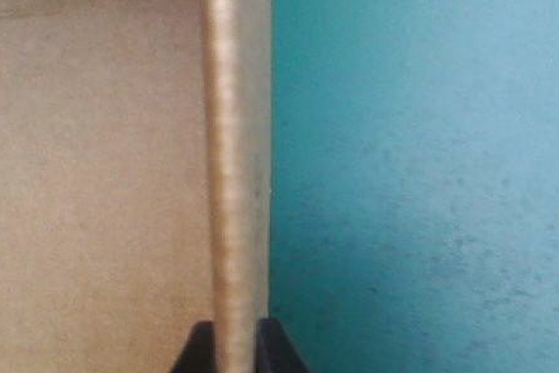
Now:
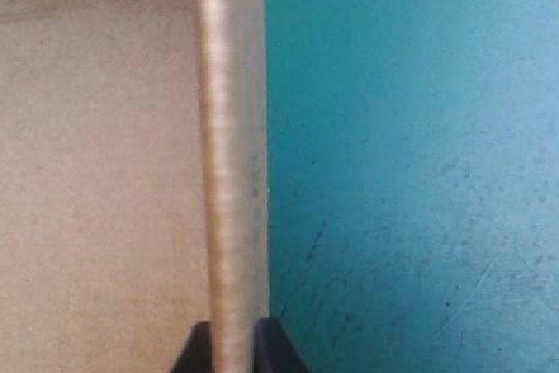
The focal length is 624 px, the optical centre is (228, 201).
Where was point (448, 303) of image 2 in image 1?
[374, 291]
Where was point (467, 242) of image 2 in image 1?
[390, 229]
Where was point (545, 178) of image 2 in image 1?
[464, 161]
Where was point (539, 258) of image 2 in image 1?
[460, 240]
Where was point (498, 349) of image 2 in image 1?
[424, 335]
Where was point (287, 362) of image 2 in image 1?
on the gripper
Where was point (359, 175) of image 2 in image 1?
[282, 164]
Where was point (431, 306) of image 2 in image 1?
[358, 295]
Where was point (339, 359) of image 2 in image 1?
hidden
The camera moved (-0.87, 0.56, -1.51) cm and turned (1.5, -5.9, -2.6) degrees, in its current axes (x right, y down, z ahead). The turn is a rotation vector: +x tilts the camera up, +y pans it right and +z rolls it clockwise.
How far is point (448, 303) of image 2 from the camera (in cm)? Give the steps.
In image 1: (374, 291)
Lens distortion: small
With the camera's turn undone = (374, 291) rotated by (-1.5, 5.9, 2.6) degrees = (440, 319)
Parallax in y = 319 - 303 = 16 px
Pixels from centre = 319 - 201 = 118 px
Depth = (focal length * move down - pixels from centre * move ahead) / parallax = (624 * 0.56 - 118 * (-1.51)) / 16 = (349.44 - (-178.18)) / 16 = 527.62 / 16 = 33.0 cm
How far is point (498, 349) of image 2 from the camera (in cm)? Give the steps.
In image 1: (424, 335)
Lens distortion: small
With the camera's turn undone = (424, 335) rotated by (-1.5, 5.9, 2.6) degrees = (492, 368)
Parallax in y = 368 - 349 = 19 px
Pixels from centre = 368 - 201 = 167 px
Depth = (focal length * move down - pixels from centre * move ahead) / parallax = (624 * 0.56 - 167 * (-1.51)) / 19 = (349.44 - (-252.17)) / 19 = 601.61 / 19 = 31.7 cm
